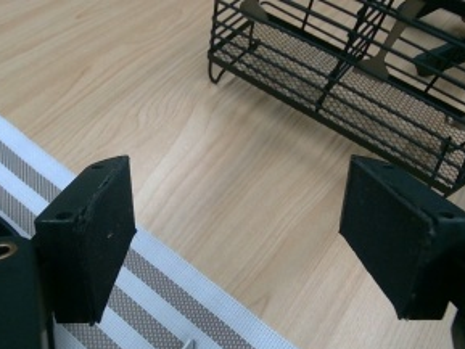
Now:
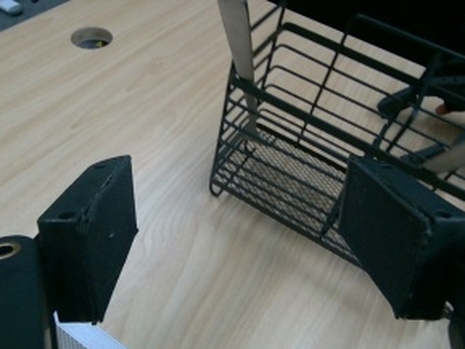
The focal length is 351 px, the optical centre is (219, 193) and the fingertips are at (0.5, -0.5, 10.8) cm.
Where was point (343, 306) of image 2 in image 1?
[338, 185]
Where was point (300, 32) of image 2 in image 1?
out of view
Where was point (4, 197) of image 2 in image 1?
[5, 71]
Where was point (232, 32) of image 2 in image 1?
out of view
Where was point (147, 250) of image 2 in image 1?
[140, 124]
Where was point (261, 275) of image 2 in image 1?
[254, 153]
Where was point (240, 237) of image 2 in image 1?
[236, 119]
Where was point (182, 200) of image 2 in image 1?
[180, 84]
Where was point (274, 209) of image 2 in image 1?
[280, 90]
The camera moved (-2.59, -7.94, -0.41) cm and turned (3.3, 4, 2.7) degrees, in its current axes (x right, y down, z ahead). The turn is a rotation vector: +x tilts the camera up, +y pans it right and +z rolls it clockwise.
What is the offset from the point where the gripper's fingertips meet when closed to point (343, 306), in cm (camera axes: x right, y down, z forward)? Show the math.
Match in image 1: (338, 185)
Lens distortion: small
Corrected for the turn = (338, 185) rotated by (-3.3, -4, -2.7) degrees = (311, 200)
Parallax in y = 200 - 306 = -106 px
Pixels from centre = 200 - 193 = 7 px
Depth = (focal length × move down - pixels from centre × move ahead) / parallax = (351 × (-7.94) - 7 × (-0.41)) / (-106) = (-2786.94 - (-2.87)) / (-106) = -2784.07 / (-106) = 26.3 cm
Right of the camera = (x - centre x) × depth / focal length = (343 - 219) × 26.3 / 351 = 9.3 cm
Down from the camera = (y - centre y) × depth / focal length = (306 - 193) × 26.3 / 351 = 8.5 cm
Offset = (right, down, depth) - fingertips = (9.3, 8.5, 26.3) - (0.5, -0.5, 10.8) = (8.8, 9.0, 15.5) cm
Between the fingers? no
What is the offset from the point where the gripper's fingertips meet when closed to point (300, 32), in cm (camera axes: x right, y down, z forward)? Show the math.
Match in image 1: out of view, so can't triangulate
Depth ≈ 24.9 cm
Right of the camera = (x - centre x) × depth / focal length = (300 - 219) × 24.9 / 351 = 5.7 cm
Down from the camera = (y - centre y) × depth / focal length = (32 - 193) × 24.9 / 351 = -11.4 cm
Offset = (right, down, depth) - fingertips = (5.7, -11.4, 24.9) - (0.5, -0.5, 10.8) = (5.2, -10.9, 14.1) cm
Between the fingers? no
